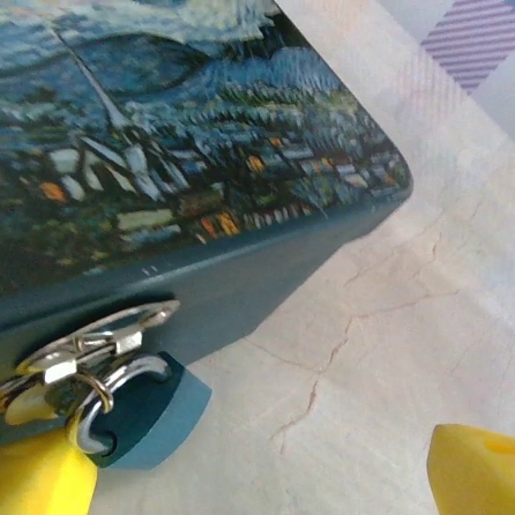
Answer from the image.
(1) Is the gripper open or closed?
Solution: The gripper is open.
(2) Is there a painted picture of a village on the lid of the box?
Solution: Yes, the lid of the box shows a painted village scene.
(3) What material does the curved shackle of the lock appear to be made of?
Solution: The shackle appears to be made of shiny metal.
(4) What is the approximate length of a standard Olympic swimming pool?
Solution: Fifty metres
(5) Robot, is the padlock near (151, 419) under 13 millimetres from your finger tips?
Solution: no
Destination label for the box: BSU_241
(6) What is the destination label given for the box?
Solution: The destination label for the box is BSU_241.
